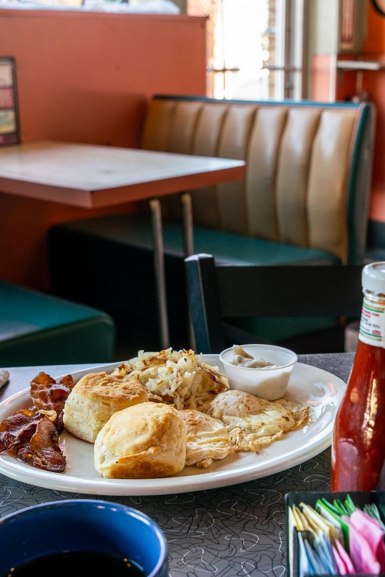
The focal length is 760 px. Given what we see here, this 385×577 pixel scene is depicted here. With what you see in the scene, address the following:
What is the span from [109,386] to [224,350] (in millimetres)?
183

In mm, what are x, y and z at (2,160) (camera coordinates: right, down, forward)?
(-724, -490, 2896)

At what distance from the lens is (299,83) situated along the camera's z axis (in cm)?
572

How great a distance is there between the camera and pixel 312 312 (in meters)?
1.50

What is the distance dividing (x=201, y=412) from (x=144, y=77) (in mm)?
3269

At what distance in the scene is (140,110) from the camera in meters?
3.97

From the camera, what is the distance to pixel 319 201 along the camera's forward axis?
3162mm

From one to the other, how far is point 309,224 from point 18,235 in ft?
4.41

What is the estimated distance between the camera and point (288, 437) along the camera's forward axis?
0.87 metres

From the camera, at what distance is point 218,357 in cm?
113

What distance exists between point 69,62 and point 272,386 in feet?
9.72

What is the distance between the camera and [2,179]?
251cm

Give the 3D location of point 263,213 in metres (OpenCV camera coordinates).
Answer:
(0.32, -0.34, 3.43)

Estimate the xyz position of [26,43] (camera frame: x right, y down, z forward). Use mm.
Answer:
(-748, -1104, 3405)

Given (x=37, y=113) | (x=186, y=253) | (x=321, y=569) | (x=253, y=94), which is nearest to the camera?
(x=321, y=569)

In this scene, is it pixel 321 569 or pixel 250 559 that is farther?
pixel 250 559

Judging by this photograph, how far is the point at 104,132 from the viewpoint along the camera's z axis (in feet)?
12.6

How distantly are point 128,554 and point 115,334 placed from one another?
296 cm

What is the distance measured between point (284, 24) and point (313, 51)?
32 cm

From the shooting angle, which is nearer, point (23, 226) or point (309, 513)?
point (309, 513)

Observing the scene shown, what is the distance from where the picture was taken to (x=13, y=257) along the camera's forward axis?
3.56 m

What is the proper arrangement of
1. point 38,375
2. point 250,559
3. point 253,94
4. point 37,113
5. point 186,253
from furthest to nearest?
point 253,94
point 37,113
point 186,253
point 38,375
point 250,559

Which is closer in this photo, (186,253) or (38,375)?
(38,375)
